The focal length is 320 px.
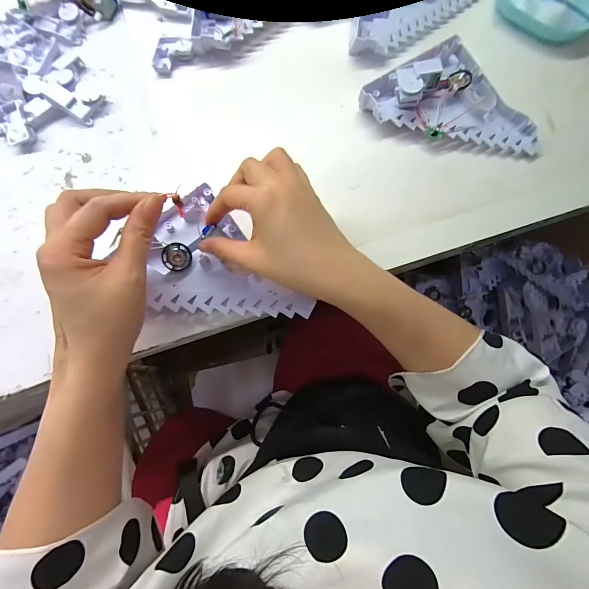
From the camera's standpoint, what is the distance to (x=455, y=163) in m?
0.347

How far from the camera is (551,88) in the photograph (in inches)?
15.44

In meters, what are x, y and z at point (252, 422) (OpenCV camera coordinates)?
(-0.057, 0.172, 0.424)

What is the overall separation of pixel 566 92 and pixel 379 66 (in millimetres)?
232

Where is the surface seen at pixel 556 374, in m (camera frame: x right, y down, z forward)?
(0.517, 0.159, 0.622)

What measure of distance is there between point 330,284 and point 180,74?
329 millimetres

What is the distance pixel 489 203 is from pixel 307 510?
1.121 feet

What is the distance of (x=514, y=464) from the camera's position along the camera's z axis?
0.234m

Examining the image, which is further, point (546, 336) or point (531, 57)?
point (546, 336)

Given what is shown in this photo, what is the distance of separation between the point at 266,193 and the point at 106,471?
25.0cm

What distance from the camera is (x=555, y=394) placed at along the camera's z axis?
0.274m

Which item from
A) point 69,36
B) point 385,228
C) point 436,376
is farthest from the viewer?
point 69,36

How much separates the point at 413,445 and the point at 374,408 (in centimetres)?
5.4

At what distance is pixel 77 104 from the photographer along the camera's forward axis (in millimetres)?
336

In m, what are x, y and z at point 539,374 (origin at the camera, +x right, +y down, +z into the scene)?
(0.216, 0.070, 0.278)

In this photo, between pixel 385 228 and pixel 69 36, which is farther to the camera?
pixel 69 36

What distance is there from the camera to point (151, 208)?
22.0 centimetres

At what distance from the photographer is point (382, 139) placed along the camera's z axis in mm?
351

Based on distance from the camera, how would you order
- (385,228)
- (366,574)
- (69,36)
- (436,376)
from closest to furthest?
1. (366,574)
2. (436,376)
3. (385,228)
4. (69,36)

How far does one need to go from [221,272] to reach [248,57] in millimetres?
275

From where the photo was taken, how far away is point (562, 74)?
0.392 metres

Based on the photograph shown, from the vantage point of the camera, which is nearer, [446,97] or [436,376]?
[436,376]

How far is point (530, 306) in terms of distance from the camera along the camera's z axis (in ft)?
1.943
